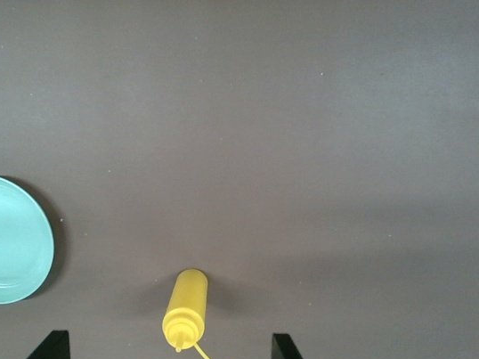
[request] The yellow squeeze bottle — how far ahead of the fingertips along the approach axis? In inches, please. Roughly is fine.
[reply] 8 in.
